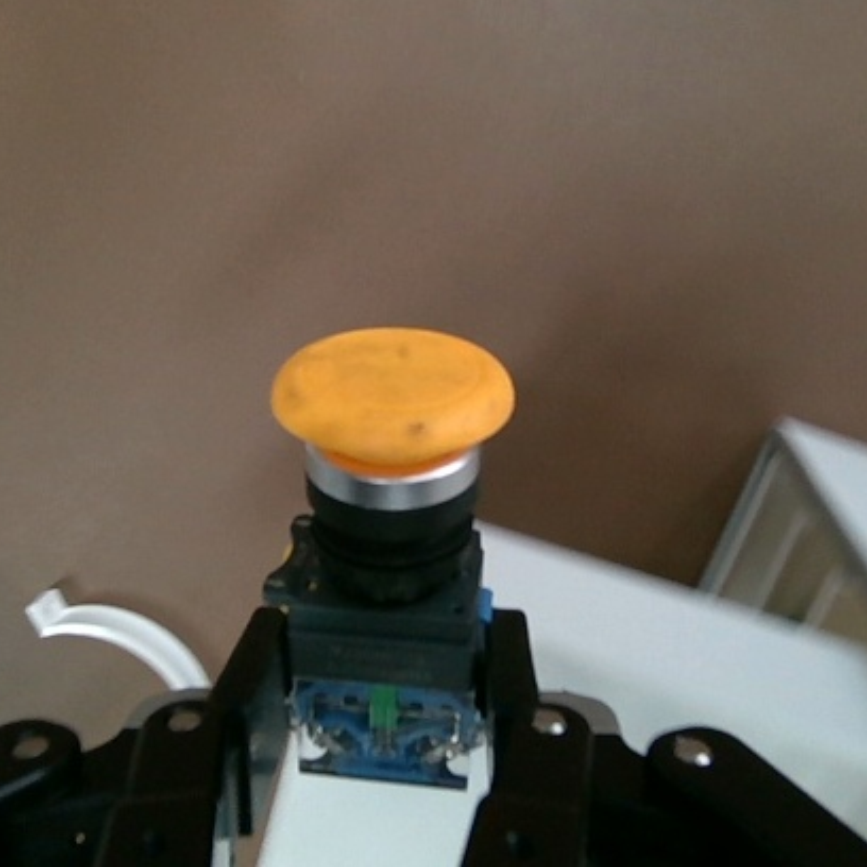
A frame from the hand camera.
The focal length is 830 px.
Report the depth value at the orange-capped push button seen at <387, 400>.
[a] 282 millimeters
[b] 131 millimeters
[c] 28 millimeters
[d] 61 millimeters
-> [b] 131 millimeters
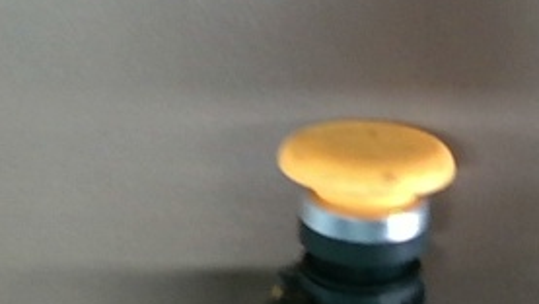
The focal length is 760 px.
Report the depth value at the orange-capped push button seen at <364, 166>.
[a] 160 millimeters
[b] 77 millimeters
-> [a] 160 millimeters
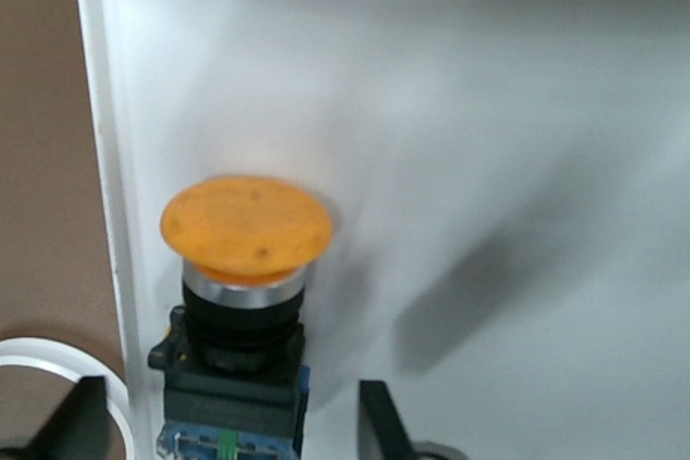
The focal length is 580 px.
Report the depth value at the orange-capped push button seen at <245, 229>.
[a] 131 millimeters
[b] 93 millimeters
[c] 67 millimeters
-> [a] 131 millimeters
